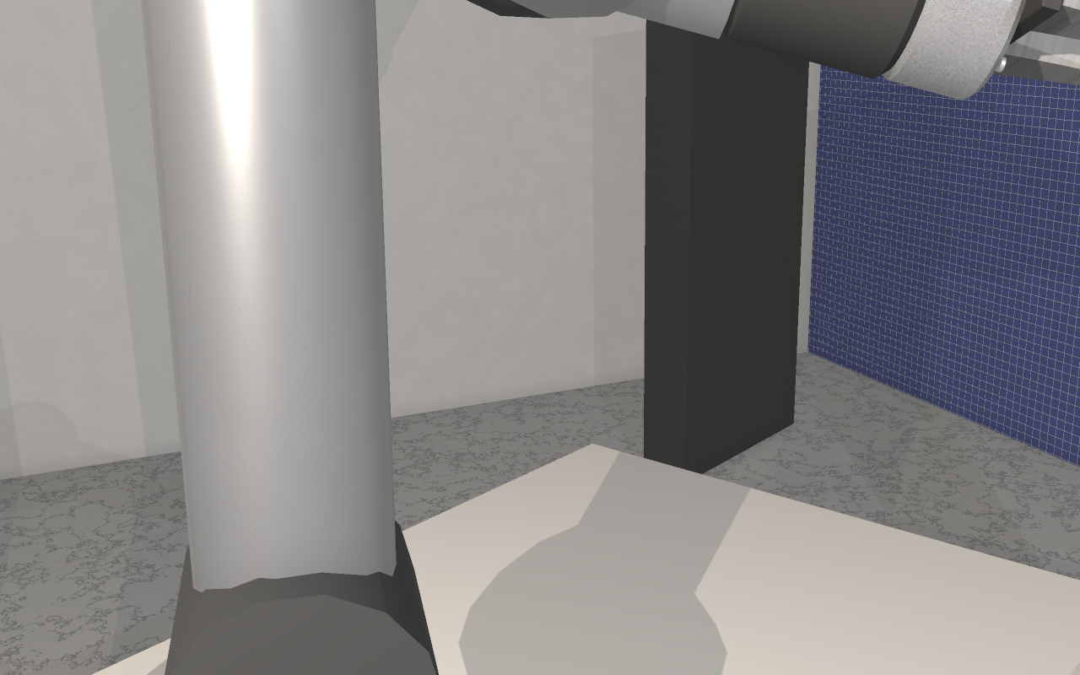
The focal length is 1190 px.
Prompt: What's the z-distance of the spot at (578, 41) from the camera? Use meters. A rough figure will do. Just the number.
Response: 3.7

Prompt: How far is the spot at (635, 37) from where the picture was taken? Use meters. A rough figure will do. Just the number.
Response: 3.7

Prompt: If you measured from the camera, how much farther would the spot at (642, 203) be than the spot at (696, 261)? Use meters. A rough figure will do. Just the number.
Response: 0.9

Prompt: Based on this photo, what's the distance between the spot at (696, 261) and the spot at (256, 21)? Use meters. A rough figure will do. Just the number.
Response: 2.8

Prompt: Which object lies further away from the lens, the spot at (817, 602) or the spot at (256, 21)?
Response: spot at (817, 602)

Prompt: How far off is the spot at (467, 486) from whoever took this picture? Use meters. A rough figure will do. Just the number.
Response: 3.2

